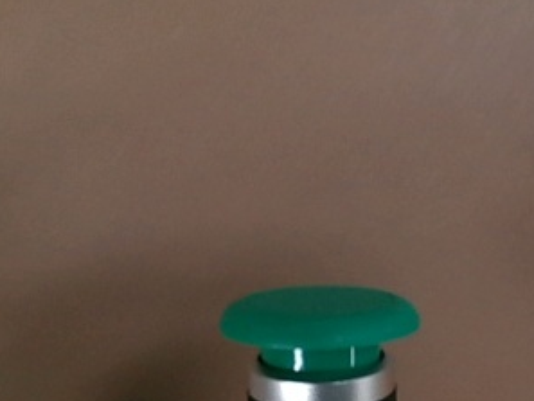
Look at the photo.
Input: Is the green-capped button at pixel (315, 333) more than 1 cm wide, edge to edge? Write 1 for yes and 0 for no.
Output: 1
Input: What's the distance from my viewpoint to the green-capped button at pixel (315, 333) in cm?
Output: The distance between the lens and the green-capped button at pixel (315, 333) is 12.1 cm.
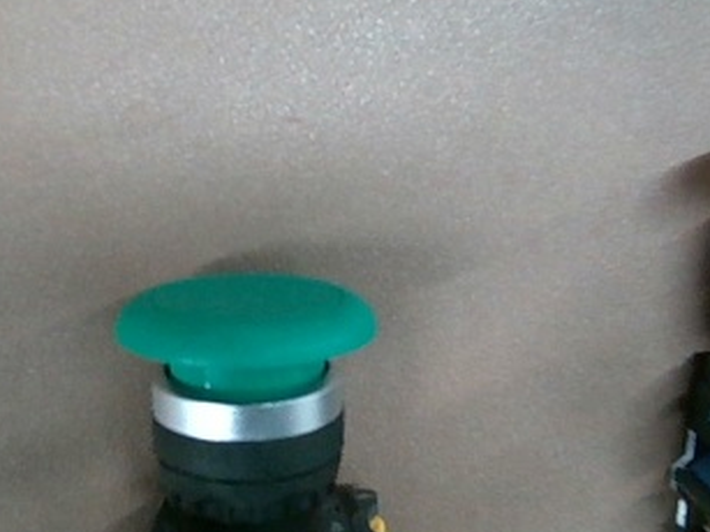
Input: What's the distance from my viewpoint to the green-capped button at pixel (239, 338) in cm?
Output: The distance between the lens and the green-capped button at pixel (239, 338) is 12.1 cm.
